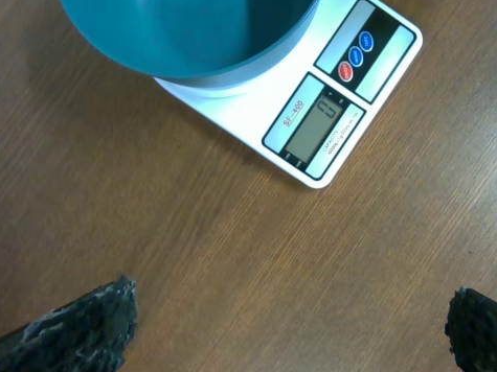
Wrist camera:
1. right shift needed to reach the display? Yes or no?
Yes.
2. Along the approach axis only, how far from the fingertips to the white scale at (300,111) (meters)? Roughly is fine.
About 0.19 m.
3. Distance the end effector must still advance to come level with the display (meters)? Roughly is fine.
About 0.19 m.
